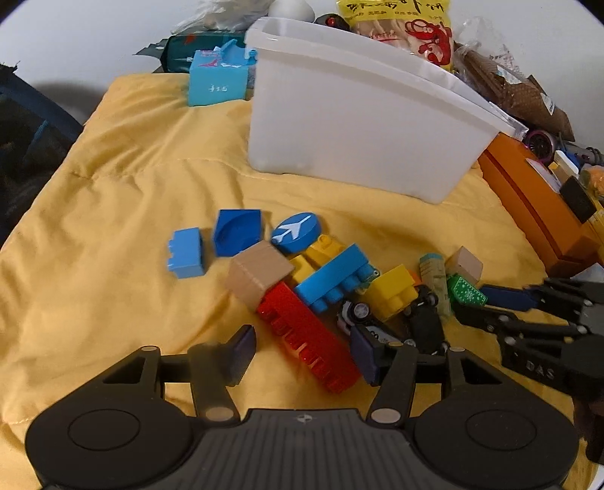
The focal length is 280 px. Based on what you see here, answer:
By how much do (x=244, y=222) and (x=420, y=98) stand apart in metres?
0.180

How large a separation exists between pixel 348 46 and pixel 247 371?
37.5 cm

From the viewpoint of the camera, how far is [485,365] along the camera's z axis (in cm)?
7.7

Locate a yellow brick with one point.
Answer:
[392,292]

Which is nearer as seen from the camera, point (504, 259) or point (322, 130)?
point (322, 130)

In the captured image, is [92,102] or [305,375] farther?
[92,102]

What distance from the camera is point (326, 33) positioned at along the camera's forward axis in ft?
0.851

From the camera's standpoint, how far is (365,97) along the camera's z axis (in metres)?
0.196

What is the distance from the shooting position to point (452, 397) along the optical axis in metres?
0.062

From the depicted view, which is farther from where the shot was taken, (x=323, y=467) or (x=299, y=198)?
(x=299, y=198)

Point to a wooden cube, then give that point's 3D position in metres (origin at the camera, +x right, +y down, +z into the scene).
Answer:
[259,277], at (-0.025, 0.006, 0.163)

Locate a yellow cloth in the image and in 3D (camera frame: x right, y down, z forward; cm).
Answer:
(113, 196), at (-16.1, -6.1, 19.6)

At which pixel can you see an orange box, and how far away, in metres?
(535,210), 0.309 metres

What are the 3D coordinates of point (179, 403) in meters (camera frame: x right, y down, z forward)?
(-0.066, 0.074, 0.129)

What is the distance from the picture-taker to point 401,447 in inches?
1.91

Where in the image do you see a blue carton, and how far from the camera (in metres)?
(217, 81), 0.302 metres

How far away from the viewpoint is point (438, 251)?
0.253m

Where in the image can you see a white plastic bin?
(359, 124)

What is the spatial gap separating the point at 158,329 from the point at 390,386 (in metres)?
0.138

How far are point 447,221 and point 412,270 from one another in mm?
113

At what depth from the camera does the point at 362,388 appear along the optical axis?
0.162 meters

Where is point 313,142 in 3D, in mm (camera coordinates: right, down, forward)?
(11, -115, 240)

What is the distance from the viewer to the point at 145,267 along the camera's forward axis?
0.173 metres
